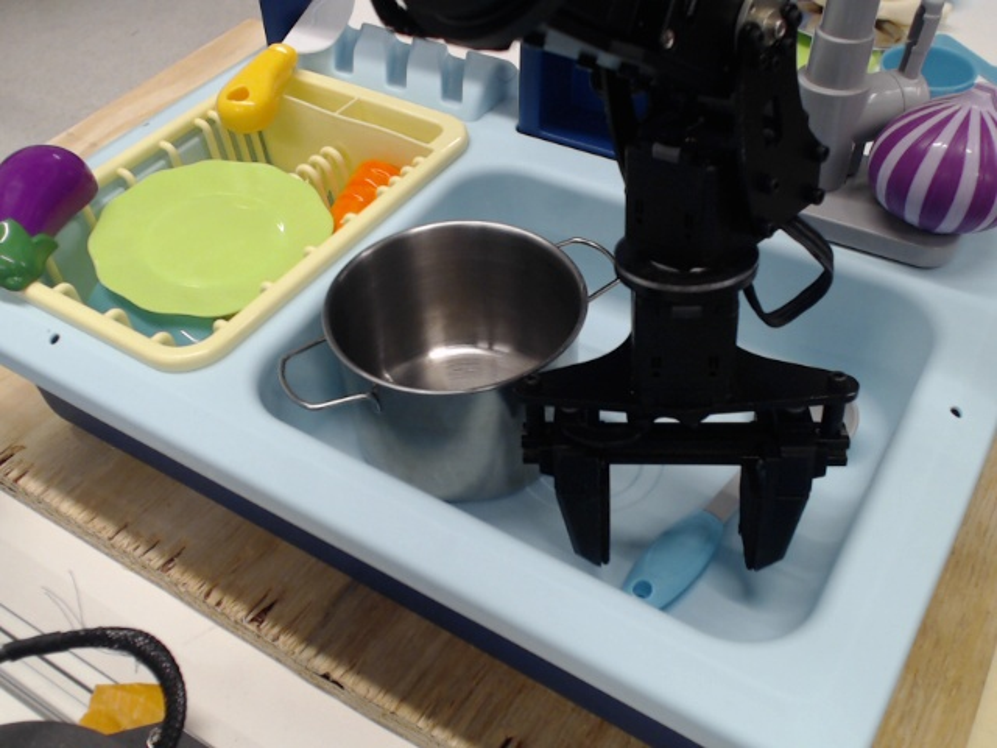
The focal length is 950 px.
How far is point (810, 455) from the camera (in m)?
0.282
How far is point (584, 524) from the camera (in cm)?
30.7
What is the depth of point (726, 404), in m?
0.278
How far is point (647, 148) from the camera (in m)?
0.243
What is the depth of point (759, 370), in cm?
29.2
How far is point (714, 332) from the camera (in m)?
0.265
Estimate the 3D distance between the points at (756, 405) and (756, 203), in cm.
6.8
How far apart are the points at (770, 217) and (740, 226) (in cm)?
0.8
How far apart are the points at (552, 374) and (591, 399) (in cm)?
1.8
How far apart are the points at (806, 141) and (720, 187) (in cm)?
2.8
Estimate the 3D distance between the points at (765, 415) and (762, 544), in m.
0.042
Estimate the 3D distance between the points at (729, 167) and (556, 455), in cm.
10.3
